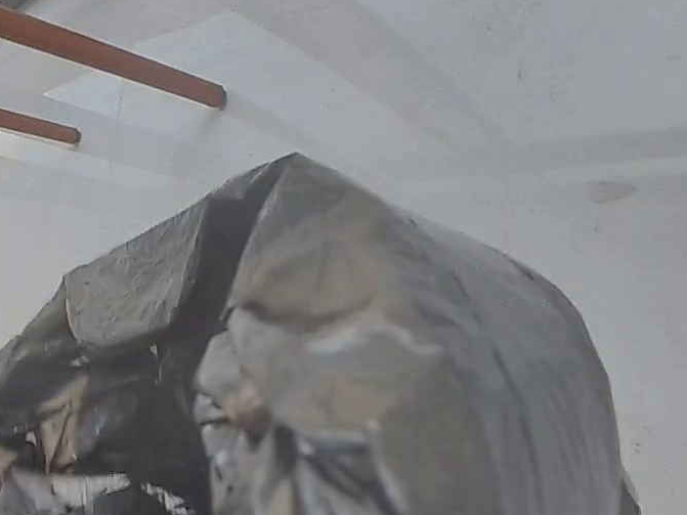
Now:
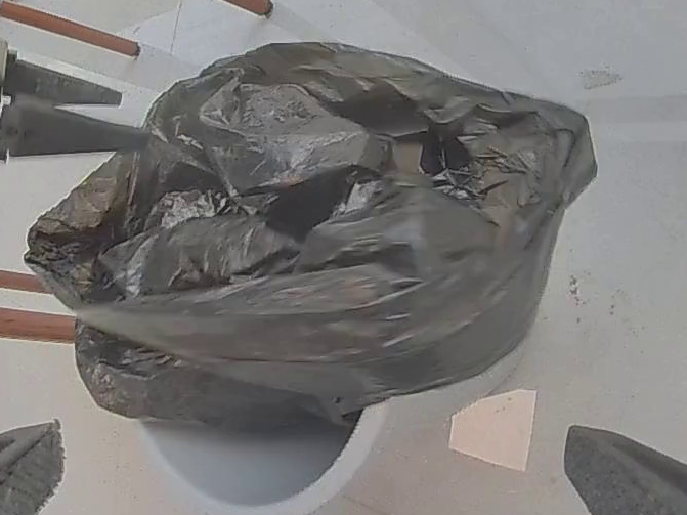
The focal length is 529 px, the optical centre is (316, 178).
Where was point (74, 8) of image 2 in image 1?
[4, 90]
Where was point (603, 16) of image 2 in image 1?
[611, 120]
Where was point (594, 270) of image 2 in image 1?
[616, 406]
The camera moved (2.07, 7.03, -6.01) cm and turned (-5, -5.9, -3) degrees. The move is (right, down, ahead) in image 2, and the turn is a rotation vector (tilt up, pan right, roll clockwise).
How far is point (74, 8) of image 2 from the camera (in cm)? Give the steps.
Same point in image 1: (4, 90)
Lens distortion: too large to triangulate
Depth by eye ≈ 115.9 cm
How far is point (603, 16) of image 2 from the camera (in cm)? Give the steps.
Same point in image 1: (611, 120)
Lens distortion: too large to triangulate
Depth by eye ≈ 38.4 cm
